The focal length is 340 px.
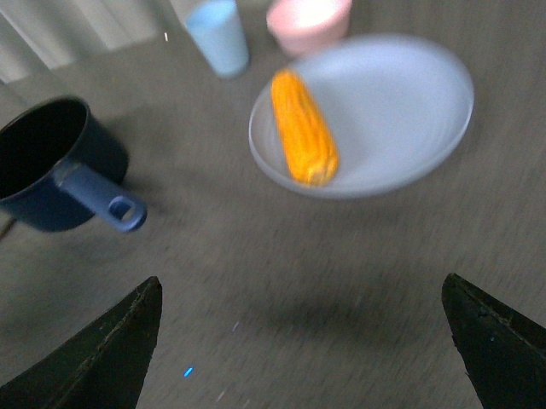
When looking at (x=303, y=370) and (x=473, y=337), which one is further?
(x=303, y=370)

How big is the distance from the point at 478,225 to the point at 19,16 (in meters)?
0.819

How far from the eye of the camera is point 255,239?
32.2 cm

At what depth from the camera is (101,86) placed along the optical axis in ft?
1.967

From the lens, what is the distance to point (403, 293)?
255 mm

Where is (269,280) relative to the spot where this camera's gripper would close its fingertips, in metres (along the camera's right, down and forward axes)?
(-0.011, 0.040, 0.194)

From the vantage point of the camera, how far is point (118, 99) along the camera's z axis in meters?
0.555

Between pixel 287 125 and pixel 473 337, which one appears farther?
pixel 287 125

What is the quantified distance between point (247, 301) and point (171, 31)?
572 millimetres

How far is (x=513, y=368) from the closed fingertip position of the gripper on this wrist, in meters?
0.054

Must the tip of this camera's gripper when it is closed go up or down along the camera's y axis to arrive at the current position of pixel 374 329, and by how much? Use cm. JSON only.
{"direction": "down", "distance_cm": 6.6}

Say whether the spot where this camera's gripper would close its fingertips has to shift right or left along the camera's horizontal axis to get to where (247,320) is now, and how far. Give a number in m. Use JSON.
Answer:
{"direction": "left", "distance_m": 0.029}

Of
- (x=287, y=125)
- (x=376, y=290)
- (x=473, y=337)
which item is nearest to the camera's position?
(x=473, y=337)

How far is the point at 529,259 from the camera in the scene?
24.2cm

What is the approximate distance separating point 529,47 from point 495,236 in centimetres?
23.3

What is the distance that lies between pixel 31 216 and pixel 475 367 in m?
0.432

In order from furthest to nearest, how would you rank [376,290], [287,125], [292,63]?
1. [292,63]
2. [287,125]
3. [376,290]

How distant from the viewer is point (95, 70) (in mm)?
641

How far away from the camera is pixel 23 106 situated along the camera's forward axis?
0.647 meters

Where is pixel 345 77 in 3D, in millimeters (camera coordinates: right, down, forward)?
(85, -156, 402)

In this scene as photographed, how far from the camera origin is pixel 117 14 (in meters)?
0.619

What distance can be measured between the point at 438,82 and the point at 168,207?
1.030ft

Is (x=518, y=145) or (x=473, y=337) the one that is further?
(x=518, y=145)

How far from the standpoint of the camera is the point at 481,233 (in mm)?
261

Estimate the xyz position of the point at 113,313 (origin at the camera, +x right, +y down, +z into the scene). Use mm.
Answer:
(-38, 25, 81)

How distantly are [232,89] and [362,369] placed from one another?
0.382 m

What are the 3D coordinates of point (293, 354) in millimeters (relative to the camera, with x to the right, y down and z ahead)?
(15, 110, 255)
